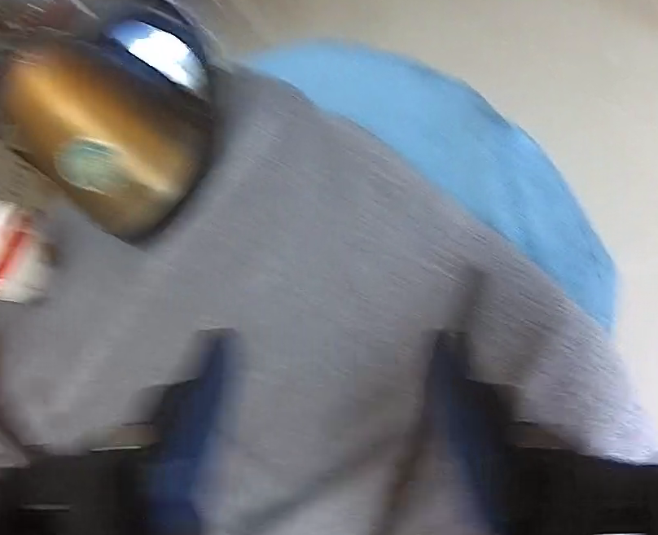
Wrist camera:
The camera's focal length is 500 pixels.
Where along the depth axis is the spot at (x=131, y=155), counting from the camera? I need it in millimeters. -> approximately 382 millimeters
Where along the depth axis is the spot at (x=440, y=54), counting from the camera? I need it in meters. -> approximately 1.313 meters
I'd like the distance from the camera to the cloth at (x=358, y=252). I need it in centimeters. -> approximately 32.0 centimeters
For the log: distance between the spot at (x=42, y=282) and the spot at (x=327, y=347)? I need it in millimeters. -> approximately 409 millimeters
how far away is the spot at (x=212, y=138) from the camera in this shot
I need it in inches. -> approximately 16.7 inches
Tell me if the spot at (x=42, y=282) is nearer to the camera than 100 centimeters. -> yes
